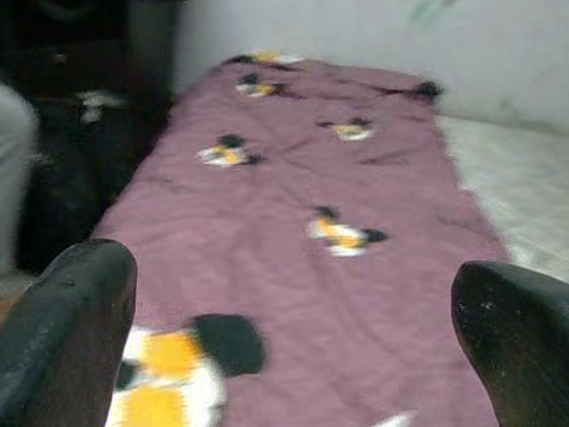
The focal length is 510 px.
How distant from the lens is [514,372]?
0.081 m

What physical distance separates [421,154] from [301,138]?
9.81 inches

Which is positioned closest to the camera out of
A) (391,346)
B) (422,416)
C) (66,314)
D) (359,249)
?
(66,314)

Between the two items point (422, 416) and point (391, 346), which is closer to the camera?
point (422, 416)

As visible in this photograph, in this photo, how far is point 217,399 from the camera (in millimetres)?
463

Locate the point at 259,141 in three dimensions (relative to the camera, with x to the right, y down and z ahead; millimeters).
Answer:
(-50, -141, 1006)

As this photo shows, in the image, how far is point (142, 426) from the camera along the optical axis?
1.391 ft

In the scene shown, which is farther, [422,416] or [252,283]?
[252,283]

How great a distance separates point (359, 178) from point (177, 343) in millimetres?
526

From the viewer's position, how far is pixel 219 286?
1.996ft

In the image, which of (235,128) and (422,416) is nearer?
(422,416)

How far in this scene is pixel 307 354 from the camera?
0.530 m

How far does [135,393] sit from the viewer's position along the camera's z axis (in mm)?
453

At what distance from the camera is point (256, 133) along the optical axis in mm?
1031

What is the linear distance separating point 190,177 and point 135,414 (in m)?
0.488

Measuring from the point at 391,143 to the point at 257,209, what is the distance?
429 mm

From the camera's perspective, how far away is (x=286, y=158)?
961 millimetres

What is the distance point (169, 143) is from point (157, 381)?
0.579 meters

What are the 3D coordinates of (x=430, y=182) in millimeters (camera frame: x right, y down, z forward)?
(271, -57, 957)

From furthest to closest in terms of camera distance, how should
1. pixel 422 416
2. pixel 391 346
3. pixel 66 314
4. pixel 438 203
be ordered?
1. pixel 438 203
2. pixel 391 346
3. pixel 422 416
4. pixel 66 314

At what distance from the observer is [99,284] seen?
7.9 centimetres

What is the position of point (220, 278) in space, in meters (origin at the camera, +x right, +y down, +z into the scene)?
(-0.081, 0.081, 0.623)

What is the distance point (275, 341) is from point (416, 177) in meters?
0.542
